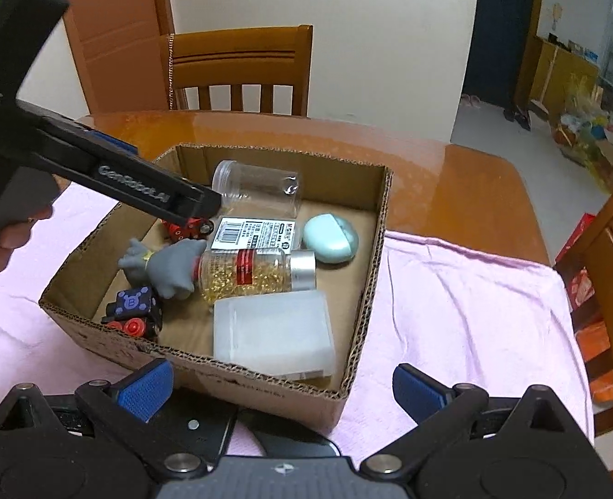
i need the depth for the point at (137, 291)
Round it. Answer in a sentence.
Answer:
From where the picture was taken, the point at (137, 291) is about 26cm away.
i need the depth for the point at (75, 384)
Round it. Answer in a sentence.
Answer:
From where the picture was taken, the point at (75, 384) is about 24cm away.
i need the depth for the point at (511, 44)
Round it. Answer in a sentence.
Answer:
From where the picture was taken, the point at (511, 44) is about 252cm away.
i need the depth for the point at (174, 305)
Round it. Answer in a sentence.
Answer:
From where the picture was taken, the point at (174, 305) is about 28cm away.
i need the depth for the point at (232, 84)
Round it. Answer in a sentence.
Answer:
From where the picture was taken, the point at (232, 84) is about 76cm away.
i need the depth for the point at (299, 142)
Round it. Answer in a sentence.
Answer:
From where the picture was taken, the point at (299, 142) is about 51cm away.
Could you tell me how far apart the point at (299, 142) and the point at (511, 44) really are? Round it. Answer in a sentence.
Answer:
From the point at (299, 142) to the point at (511, 44) it is 350cm.
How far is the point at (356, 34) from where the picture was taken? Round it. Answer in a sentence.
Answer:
The point at (356, 34) lies at roughly 161cm from the camera.
